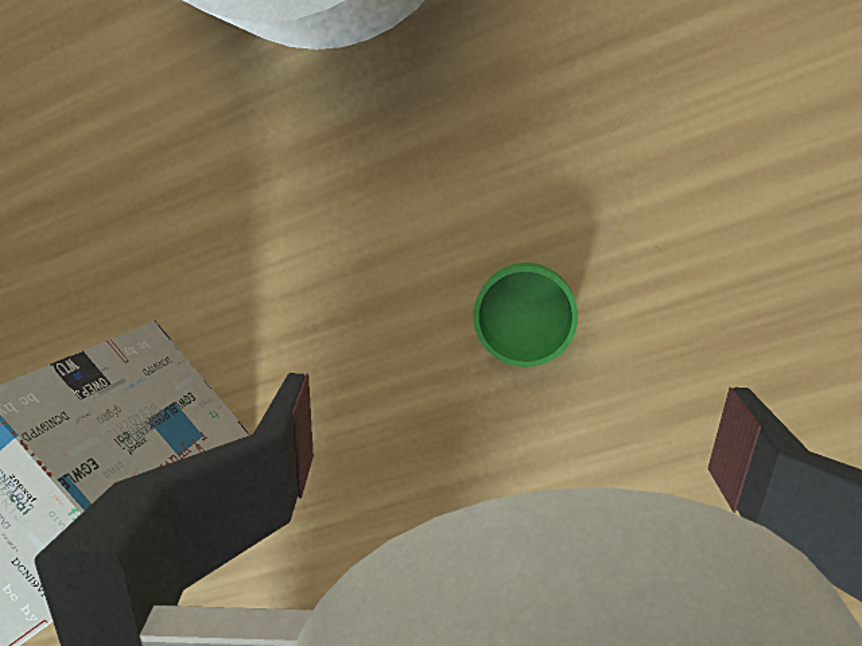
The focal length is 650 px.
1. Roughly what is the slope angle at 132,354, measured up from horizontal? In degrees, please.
90 deg.
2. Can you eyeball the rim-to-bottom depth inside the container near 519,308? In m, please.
0.012 meters.
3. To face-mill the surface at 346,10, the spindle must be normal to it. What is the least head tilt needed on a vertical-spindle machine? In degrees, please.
90 deg.
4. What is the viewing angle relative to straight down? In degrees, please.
16 deg.
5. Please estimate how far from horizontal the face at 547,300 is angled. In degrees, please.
0 deg.
